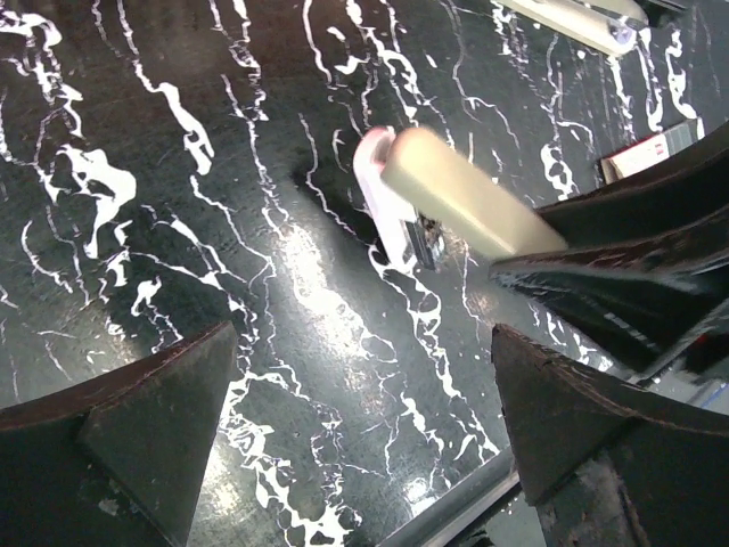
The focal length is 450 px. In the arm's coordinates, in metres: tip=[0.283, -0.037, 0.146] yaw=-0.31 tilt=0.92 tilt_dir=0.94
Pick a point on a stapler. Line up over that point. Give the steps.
Stapler: at (606, 25)
Spot straight below the gripper: (279, 305)
Gap right in the picture ≈ 0.255 m
Gap up in the picture ≈ 0.221 m
Picture right, in the arm's axes = (cos(yaw), sin(yaw)) = (cos(-0.31), sin(-0.31)) = (0.952, -0.305)
Picture up, in the arm's axes = (-sin(yaw), cos(yaw)) = (0.305, 0.952)
Move = gap right × picture right + gap up × picture up = 0.255 × (0.952, -0.305) + 0.221 × (0.305, 0.952) = (0.310, 0.133) m
Target = tip + move = (0.283, -0.037) + (0.310, 0.133) = (0.593, 0.096) m
Length of the move = √(0.310² + 0.133²) = 0.337 m
Already lined up (within 0.02 m)? 0.337 ≥ 0.02, so no
